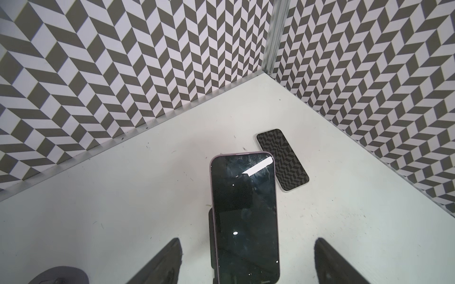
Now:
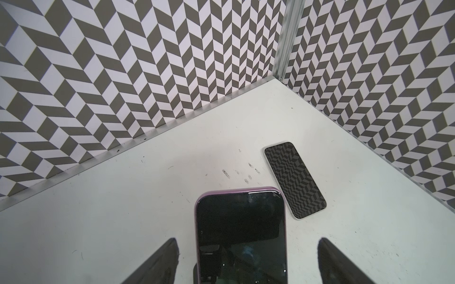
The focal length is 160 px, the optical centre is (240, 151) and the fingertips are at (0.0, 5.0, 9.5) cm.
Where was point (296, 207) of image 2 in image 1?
[284, 182]
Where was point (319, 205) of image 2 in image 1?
[302, 181]
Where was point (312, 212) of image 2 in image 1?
[297, 186]
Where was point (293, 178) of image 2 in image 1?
[280, 157]
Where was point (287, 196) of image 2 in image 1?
[276, 173]
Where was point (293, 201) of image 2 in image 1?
[281, 178]
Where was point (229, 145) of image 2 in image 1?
[225, 132]
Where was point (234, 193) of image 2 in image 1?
[238, 155]
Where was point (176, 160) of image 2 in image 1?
[177, 145]
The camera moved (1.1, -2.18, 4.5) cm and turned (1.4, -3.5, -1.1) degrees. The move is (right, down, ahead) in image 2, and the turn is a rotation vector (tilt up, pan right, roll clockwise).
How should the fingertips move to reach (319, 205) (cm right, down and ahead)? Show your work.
Match in image 1: (302, 181)
Lens distortion: small, but non-square pixels can throw off triangulation
Depth by eye ≈ 29.4 cm
Right of the camera ≈ 14.4 cm
Down from the camera ≈ 9.3 cm
From the fingertips = (right, down, depth) − fingertips = (14.4, 9.3, 29.4) − (0.0, 5.0, 9.5) = (14.4, 4.3, 19.9) cm
If I closed now, would that point be between the fingertips? no
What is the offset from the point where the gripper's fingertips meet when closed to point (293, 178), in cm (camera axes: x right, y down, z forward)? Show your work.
Match in image 1: (280, 157)
Lens distortion: small, but non-square pixels can throw off triangulation
Depth by eye ≈ 31.7 cm
Right of the camera ≈ 10.5 cm
Down from the camera ≈ 5.1 cm
From the fingertips = (right, down, depth) − fingertips = (10.5, 5.1, 31.7) − (0.0, 5.0, 9.5) = (10.5, 0.1, 22.2) cm
If I closed now, would that point be between the fingertips? no
